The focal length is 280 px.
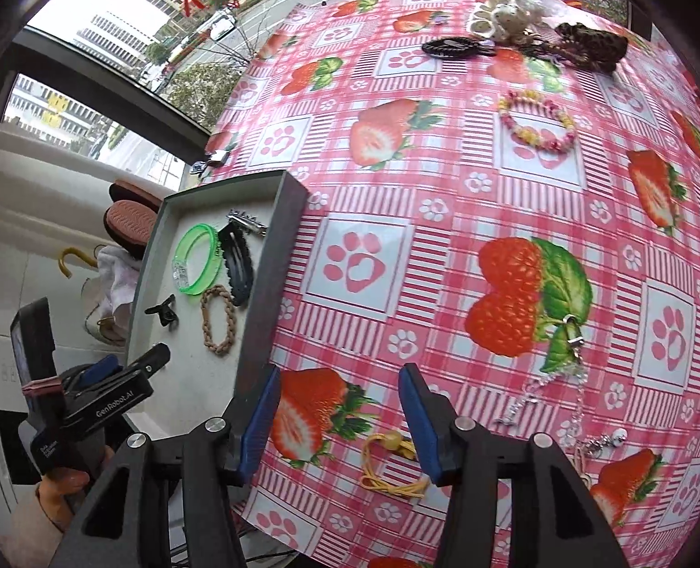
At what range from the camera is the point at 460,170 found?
0.603 ft

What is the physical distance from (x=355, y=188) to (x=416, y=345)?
130 millimetres

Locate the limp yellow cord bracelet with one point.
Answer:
(391, 466)

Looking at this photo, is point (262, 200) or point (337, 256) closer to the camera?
point (337, 256)

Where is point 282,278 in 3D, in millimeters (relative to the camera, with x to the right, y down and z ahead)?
(-53, -5, 217)

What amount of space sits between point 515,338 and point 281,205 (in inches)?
7.36

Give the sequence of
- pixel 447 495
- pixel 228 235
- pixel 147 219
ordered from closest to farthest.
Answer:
pixel 447 495 < pixel 228 235 < pixel 147 219

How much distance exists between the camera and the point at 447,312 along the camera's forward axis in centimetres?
16.7

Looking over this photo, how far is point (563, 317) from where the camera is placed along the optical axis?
135mm

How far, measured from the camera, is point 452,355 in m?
0.159

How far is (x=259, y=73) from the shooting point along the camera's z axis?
0.339 m

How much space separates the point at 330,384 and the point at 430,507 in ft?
0.382

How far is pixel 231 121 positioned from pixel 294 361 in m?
0.350

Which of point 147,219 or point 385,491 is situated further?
point 147,219

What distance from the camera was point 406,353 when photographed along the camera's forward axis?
172 millimetres

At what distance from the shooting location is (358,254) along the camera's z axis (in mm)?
200

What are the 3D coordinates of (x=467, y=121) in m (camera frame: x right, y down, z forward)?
(0.098, -0.136, 0.190)

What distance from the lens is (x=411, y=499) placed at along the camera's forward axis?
14.5cm
